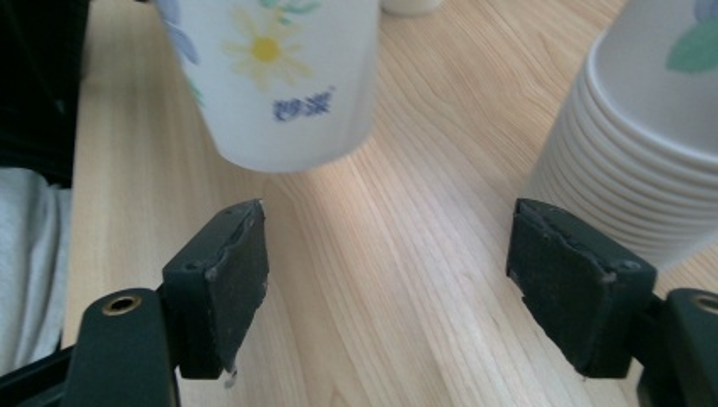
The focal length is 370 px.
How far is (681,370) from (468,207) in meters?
0.152

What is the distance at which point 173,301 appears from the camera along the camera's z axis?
0.218 ft

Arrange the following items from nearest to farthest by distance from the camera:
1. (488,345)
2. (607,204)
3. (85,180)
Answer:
(607,204), (488,345), (85,180)

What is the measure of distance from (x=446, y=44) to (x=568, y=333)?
0.253 meters

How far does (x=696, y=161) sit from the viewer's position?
0.100 meters

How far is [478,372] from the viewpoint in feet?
0.530

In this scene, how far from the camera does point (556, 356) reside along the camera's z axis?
161mm

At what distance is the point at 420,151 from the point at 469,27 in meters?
0.130

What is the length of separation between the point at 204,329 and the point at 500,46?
0.282m

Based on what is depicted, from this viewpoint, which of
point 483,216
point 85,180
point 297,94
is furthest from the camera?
point 85,180

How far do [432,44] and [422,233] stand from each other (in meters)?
0.162

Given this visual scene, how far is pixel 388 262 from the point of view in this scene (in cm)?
19.4

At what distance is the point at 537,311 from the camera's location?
8.8cm

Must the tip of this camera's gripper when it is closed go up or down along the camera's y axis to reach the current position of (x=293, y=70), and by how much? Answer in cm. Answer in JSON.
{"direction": "up", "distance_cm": 3.9}

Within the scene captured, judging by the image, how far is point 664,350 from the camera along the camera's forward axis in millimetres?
62

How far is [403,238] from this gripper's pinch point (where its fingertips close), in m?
0.090

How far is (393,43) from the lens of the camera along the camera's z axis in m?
0.289

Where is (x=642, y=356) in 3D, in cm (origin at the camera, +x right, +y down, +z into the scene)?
(5.2, 2.8, 6.7)

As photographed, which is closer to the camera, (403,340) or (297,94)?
(297,94)

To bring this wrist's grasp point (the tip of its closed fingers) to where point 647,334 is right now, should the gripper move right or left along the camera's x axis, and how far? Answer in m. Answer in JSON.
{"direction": "right", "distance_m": 0.043}

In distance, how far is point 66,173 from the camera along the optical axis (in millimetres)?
307

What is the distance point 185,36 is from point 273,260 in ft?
0.444

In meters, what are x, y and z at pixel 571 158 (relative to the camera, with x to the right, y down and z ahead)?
(0.078, -0.016, 0.134)

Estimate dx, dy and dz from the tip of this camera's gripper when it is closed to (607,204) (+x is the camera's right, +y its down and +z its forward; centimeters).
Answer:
(7.8, -0.6, 1.6)

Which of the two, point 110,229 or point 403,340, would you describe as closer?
point 403,340

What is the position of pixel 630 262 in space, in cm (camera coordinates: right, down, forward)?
(5.0, 1.1, 6.8)
